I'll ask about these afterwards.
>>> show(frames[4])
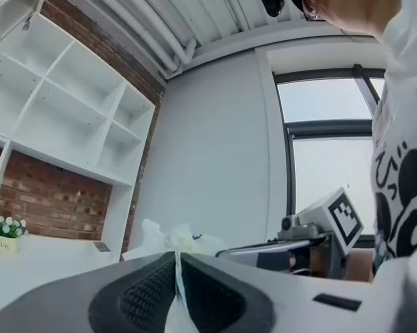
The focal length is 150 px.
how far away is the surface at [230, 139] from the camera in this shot about 43.3 inches
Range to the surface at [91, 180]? about 33.8 inches
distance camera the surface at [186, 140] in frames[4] about 49.6 inches
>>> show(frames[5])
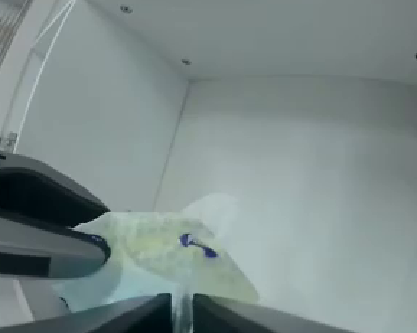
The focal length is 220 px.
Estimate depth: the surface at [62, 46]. about 8.5 inches
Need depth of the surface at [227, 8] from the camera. about 8.6 inches
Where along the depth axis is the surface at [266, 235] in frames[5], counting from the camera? about 11.1 inches
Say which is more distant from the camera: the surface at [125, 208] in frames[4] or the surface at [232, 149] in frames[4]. the surface at [232, 149] in frames[4]
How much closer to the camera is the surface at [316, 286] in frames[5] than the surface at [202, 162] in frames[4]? 34.6 inches
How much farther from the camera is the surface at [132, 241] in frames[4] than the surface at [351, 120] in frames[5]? 32.2 inches
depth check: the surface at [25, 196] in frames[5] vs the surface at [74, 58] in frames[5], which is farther the surface at [74, 58] in frames[5]
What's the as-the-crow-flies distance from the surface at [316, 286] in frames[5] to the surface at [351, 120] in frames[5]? about 8.1 inches
